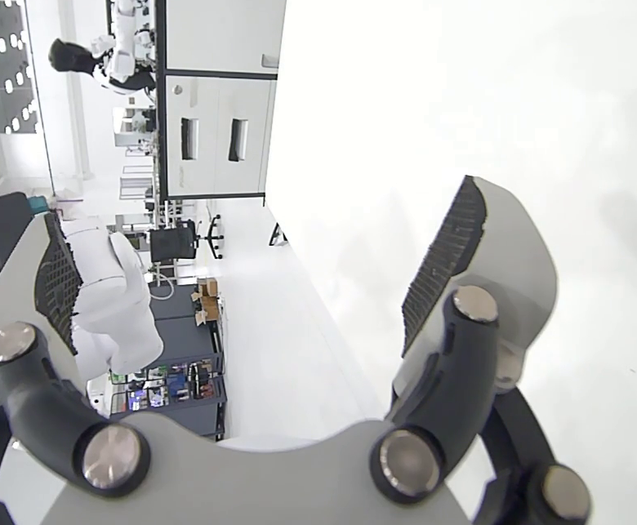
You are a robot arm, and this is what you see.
Can you estimate how far point (629, 121) is from point (42, 165) in meters? Tell me briefly. ~7.30 m
Which is at less depth: point (79, 115) or point (629, 121)? Tell me briefly. point (629, 121)
In this picture, how far from the camera is point (489, 82) in meters? Tell me briefly. 0.28 m or so.
what is distance of point (200, 423) to the camera
In meters, please. Tell me briefly. Looks like 4.86 m.
quick q: point (429, 98) farther from cam than point (175, 314)? No.
